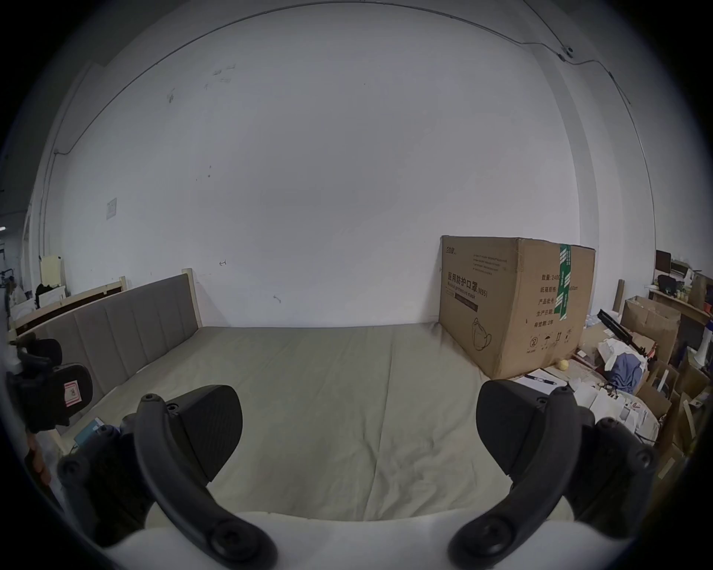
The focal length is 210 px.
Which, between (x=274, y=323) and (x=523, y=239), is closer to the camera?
(x=523, y=239)

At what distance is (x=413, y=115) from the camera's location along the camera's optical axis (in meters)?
0.91

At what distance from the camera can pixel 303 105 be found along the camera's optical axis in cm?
88.5

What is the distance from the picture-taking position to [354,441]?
42.3cm

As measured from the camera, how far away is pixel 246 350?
0.86m

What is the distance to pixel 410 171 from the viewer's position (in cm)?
98.3

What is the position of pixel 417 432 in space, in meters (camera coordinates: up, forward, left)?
(-0.372, 0.439, -0.155)

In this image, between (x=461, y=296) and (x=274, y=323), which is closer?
(x=461, y=296)

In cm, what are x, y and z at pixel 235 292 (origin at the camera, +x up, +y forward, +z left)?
(-4.0, 111.1, 70.7)

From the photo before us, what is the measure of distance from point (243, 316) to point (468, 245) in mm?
1248

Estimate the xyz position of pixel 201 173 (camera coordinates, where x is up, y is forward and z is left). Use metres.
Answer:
(0.691, 0.948, 0.953)

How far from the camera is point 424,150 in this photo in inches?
37.55

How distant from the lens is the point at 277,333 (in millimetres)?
1061

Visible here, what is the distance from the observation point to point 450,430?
16.74 inches

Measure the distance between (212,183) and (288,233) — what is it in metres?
0.60

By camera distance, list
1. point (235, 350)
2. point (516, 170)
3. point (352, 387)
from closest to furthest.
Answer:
point (352, 387) → point (235, 350) → point (516, 170)

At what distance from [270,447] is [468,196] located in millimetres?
1368

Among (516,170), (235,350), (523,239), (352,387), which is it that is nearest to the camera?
(523,239)

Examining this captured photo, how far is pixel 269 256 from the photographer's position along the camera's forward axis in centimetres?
107.2

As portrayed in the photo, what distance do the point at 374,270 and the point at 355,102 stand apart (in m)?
0.97

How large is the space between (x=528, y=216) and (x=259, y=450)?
5.610 feet

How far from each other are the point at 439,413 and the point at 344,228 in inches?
35.59

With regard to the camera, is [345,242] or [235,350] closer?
[235,350]
